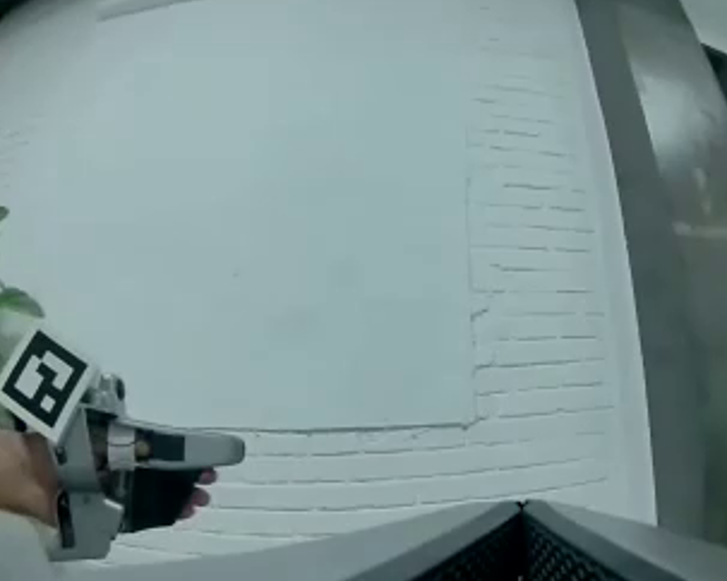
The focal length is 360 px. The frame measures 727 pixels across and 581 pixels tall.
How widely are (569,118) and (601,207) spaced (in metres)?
0.340

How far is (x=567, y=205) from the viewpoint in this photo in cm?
90.3

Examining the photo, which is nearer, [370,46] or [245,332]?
[245,332]

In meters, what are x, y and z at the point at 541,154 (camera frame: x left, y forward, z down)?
(-0.492, 0.962, -0.420)

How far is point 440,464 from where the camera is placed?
0.773 meters

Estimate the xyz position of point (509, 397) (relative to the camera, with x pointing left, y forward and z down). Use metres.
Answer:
(-0.332, 0.785, 0.255)

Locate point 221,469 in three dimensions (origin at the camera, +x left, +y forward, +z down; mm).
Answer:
(362, 861, 407)

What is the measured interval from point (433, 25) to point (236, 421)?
1.374 metres

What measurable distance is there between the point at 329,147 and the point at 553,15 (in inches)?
41.35

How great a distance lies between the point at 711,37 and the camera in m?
1.041

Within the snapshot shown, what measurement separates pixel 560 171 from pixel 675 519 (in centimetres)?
100.6

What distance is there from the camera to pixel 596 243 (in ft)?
2.812

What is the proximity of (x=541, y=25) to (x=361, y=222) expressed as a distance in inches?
41.89

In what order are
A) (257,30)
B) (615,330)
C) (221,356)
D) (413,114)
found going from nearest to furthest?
(615,330) → (221,356) → (413,114) → (257,30)

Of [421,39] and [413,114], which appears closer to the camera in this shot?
[413,114]

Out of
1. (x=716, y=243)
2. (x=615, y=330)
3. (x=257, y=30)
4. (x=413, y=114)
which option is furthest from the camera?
(x=257, y=30)

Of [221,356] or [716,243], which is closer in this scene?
[716,243]

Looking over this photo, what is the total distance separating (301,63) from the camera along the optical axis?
46.66 inches

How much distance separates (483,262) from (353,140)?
1.683 ft

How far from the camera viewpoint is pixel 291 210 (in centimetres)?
101.6

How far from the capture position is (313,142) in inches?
42.21

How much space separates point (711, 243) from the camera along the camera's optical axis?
0.583 meters

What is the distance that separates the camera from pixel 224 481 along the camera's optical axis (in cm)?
85.2
